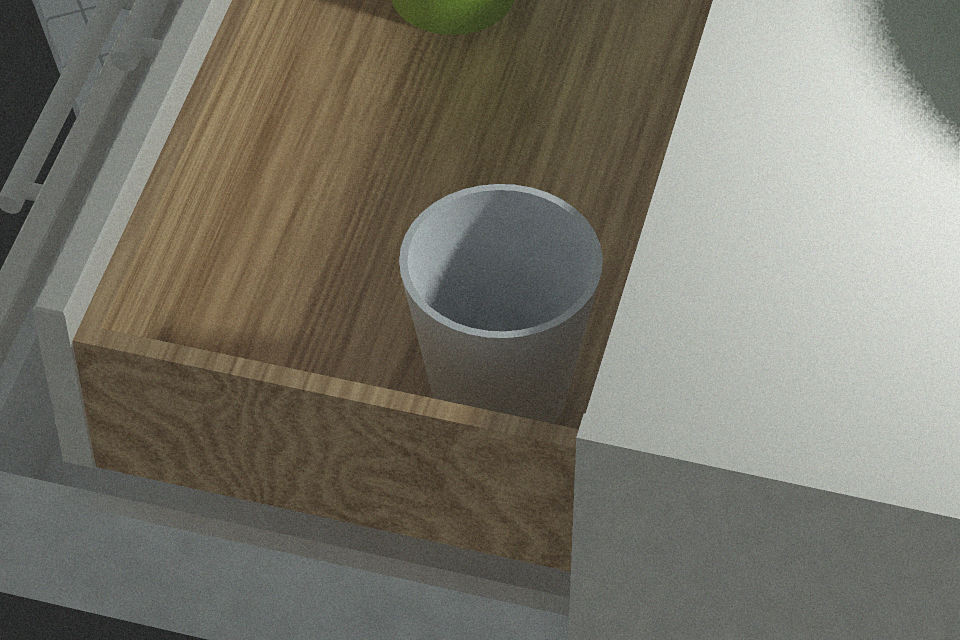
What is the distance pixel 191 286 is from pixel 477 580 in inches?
6.47

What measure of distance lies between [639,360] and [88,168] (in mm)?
323

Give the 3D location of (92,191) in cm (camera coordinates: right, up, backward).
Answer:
(-14.0, 4.6, -98.6)

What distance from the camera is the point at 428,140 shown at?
1.124 m

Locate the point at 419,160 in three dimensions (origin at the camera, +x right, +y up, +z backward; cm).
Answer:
(-2.5, 6.5, -111.6)

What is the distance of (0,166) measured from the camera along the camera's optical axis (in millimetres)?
2529

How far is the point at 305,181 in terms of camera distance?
1.109 metres

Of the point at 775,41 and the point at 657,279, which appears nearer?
the point at 657,279

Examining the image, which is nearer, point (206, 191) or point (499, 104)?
point (206, 191)

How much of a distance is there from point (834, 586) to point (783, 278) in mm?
107

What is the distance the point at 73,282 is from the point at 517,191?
0.545ft

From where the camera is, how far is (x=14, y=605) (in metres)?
2.220

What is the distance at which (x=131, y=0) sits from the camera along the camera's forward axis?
125.9 centimetres

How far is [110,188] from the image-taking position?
987 millimetres

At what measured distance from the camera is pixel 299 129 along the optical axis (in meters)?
1.128

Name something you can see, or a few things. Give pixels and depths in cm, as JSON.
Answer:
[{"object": "cup", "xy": [501, 286], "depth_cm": 103.4}]

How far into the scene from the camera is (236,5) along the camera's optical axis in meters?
1.071

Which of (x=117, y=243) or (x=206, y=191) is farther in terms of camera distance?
(x=206, y=191)
